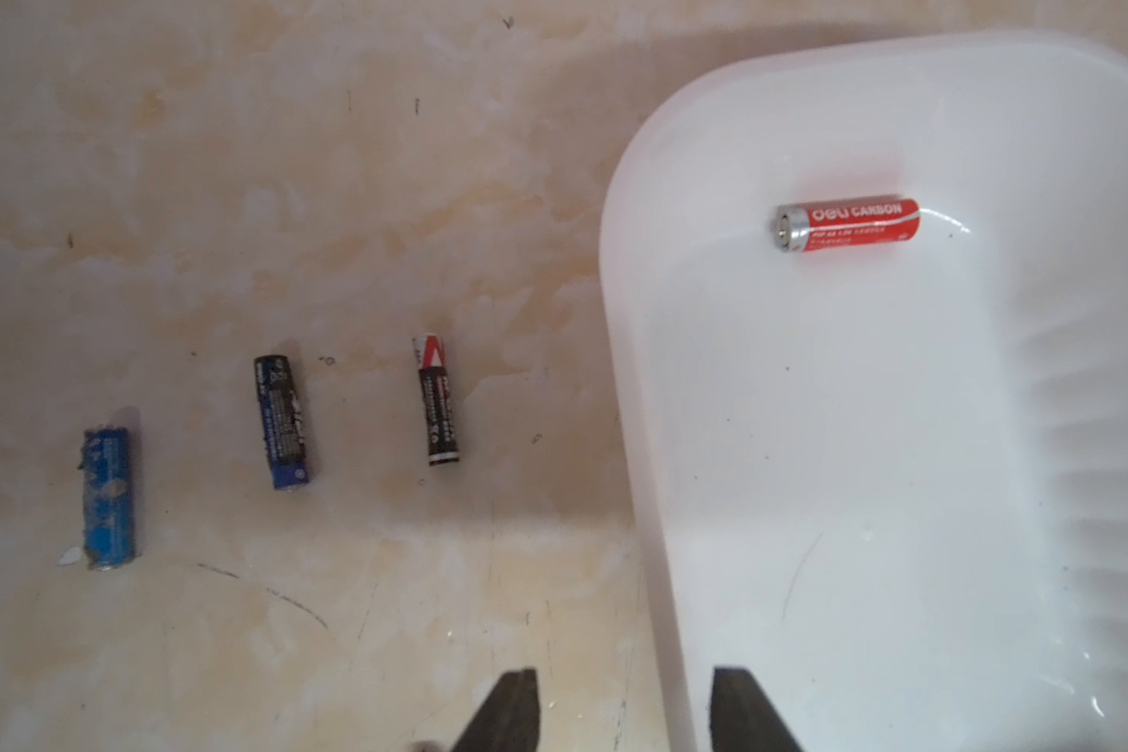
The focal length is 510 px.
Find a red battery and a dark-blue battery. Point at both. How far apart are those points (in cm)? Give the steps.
Red battery: pixel (868, 220), depth ≈ 18.0 cm
Dark-blue battery: pixel (283, 435), depth ≈ 17.0 cm
Gap in the image plane ≈ 21.2 cm
Depth gap = 18.0 − 17.0 = 1.0 cm
Distance = √(gap in the image plane² + depth gap²) = √(21.2² + 1.0²) = 21.2 cm
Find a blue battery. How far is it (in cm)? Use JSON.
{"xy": [107, 441], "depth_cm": 16.6}
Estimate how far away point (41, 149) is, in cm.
18.6
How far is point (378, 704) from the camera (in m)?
0.168
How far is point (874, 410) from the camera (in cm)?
18.5
